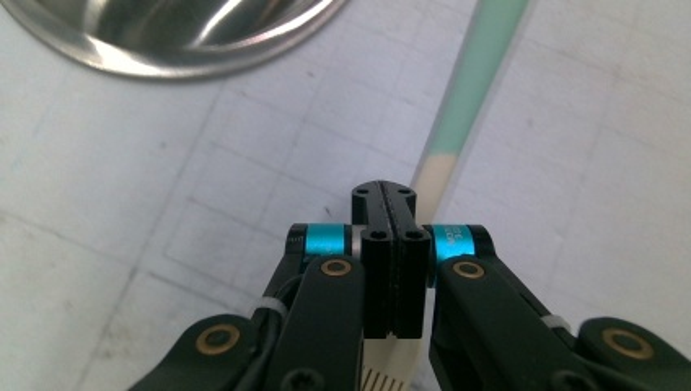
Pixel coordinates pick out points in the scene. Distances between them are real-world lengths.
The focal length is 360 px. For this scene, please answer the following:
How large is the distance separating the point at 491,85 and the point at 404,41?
0.03m

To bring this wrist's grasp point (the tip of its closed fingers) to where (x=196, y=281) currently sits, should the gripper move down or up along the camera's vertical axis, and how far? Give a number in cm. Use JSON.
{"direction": "down", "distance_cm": 2.0}

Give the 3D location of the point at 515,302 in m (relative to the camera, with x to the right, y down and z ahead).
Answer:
(0.028, 0.018, 0.059)

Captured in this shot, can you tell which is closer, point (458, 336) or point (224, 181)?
point (458, 336)

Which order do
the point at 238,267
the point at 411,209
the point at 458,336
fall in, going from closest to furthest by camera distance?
the point at 458,336 < the point at 411,209 < the point at 238,267

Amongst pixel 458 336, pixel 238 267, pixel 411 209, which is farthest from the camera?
pixel 238 267

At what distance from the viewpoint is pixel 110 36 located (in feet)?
0.38

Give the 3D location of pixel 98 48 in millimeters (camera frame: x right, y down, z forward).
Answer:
(-82, -49, 116)

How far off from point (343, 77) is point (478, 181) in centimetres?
5.8

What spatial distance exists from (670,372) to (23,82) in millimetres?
179

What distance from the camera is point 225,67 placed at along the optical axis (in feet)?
0.39

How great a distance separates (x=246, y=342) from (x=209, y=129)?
8.4cm

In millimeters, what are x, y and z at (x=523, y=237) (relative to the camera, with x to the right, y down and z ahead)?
(59, 14, 116)

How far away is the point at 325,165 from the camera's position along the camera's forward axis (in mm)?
117

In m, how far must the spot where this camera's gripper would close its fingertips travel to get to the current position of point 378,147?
0.02

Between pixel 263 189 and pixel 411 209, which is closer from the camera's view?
pixel 411 209

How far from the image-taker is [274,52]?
0.12 metres

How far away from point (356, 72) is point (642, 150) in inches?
4.03

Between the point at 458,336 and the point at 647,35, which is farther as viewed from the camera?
the point at 647,35

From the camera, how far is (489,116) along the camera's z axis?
12.1cm

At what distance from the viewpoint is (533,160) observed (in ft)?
0.39

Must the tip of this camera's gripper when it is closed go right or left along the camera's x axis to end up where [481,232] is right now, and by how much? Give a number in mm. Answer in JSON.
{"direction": "right", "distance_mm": 20}

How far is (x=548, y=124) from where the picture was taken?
12.1 cm

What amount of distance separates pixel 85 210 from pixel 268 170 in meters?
0.06

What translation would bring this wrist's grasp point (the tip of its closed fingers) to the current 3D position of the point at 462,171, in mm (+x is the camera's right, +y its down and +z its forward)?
(29, -15, 5)

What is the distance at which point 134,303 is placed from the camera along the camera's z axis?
4.36 inches

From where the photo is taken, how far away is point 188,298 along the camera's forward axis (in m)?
0.11
